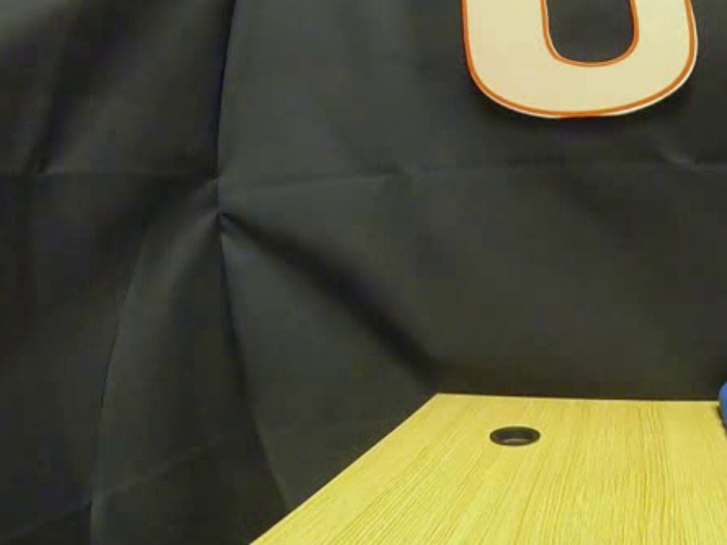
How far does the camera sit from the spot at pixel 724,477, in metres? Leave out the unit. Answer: 0.371
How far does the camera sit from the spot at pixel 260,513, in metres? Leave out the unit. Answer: 0.699
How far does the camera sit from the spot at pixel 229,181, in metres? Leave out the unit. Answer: 0.715
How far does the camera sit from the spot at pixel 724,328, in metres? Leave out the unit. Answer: 0.527
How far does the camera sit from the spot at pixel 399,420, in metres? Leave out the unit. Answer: 0.753
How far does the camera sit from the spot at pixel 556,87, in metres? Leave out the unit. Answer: 0.582
